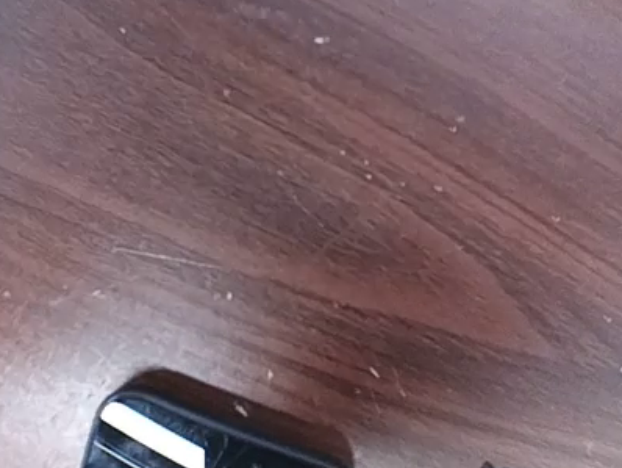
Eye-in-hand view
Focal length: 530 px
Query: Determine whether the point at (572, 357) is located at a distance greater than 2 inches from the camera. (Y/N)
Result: Y
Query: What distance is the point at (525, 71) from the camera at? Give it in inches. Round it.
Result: 5 inches
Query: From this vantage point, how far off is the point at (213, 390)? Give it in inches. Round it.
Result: 5 inches
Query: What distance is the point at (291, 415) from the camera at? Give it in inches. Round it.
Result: 5 inches
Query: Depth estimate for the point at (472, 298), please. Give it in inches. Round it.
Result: 5 inches
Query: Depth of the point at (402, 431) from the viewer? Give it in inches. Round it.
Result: 5 inches
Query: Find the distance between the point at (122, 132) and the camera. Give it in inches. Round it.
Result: 5 inches
